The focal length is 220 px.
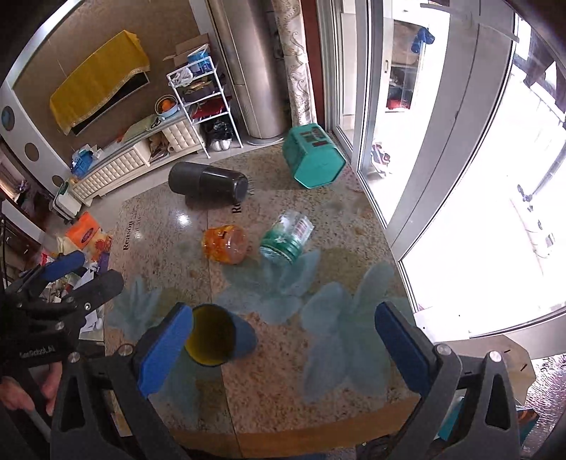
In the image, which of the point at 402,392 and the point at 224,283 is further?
the point at 224,283

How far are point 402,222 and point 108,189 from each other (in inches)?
106.19

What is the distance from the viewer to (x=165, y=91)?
1344 mm

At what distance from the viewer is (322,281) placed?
348 millimetres

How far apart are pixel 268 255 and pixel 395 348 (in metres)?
0.278

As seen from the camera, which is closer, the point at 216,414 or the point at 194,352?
the point at 194,352

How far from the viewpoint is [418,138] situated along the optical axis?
1445 millimetres

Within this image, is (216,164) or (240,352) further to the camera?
(216,164)

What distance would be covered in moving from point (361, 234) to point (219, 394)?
0.374 metres

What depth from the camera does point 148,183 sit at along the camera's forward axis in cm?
175.2

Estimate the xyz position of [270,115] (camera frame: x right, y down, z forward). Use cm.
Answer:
(-11.3, -96.4, 147.6)

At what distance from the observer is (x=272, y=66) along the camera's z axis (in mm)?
1162

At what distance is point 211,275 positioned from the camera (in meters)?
0.383

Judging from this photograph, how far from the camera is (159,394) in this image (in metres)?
0.286

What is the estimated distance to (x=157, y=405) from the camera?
27.5 cm

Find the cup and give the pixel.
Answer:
(219,334)

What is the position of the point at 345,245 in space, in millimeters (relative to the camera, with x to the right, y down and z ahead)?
(105, 8, 371)

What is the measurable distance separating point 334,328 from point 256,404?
7.03 inches
